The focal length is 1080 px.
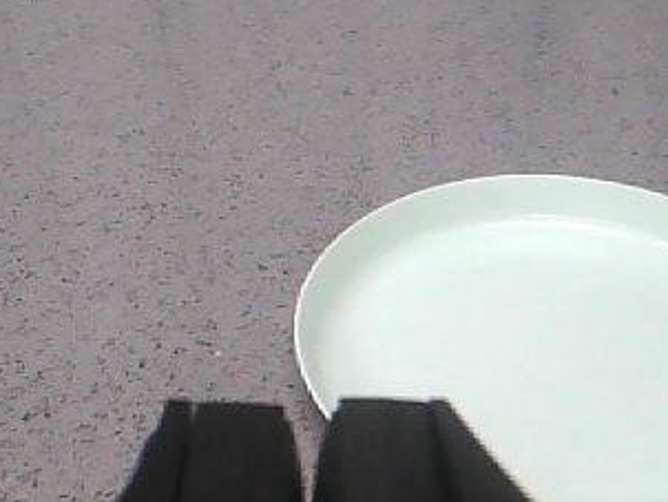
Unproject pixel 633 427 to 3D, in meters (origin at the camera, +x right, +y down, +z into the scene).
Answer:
(0.098, 0.058, 0.361)

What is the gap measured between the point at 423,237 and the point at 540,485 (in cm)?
12.7

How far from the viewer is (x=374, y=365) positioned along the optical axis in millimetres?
387

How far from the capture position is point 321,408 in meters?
0.34

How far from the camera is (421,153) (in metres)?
0.51

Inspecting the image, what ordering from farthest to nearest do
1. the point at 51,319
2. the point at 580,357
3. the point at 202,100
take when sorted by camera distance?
the point at 202,100 > the point at 51,319 > the point at 580,357

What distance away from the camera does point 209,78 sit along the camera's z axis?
57.2 cm

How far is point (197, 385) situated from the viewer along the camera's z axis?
38.5 cm

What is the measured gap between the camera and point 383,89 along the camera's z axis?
55.8 centimetres

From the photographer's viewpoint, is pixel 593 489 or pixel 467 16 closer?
pixel 593 489

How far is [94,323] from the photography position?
1.358ft

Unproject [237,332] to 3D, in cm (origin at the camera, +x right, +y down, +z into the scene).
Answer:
(-3.6, 3.1, 40.8)

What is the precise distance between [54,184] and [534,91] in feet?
0.79

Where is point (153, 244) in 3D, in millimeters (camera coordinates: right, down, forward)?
(-76, -3, 455)

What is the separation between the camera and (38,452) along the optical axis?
14.26 inches

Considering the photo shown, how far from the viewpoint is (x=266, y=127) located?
53.0 cm

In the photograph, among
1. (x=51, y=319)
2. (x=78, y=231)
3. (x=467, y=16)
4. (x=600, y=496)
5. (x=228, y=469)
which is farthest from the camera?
(x=467, y=16)

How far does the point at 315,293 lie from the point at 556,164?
0.512ft

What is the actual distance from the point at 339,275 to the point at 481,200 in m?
0.07

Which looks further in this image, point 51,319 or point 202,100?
point 202,100

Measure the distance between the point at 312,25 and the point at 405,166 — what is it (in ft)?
0.52

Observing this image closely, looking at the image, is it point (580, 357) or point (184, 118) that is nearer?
point (580, 357)

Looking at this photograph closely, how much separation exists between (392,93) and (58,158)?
17.0cm
